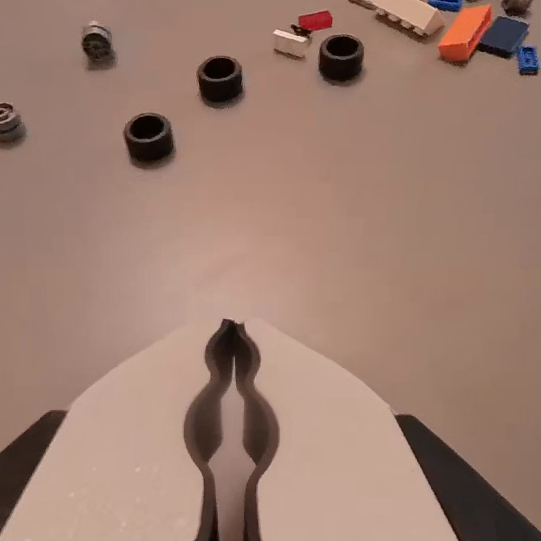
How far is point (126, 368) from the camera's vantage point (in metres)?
0.102

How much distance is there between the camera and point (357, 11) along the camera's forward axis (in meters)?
0.314

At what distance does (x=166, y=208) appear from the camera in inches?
9.21

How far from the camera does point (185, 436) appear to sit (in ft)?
0.279

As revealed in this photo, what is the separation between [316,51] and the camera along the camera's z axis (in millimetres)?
294

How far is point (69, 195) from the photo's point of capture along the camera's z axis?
0.240 metres

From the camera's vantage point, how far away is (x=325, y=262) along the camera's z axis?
216 millimetres

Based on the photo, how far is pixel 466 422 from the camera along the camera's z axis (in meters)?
0.176

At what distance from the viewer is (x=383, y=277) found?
0.694ft
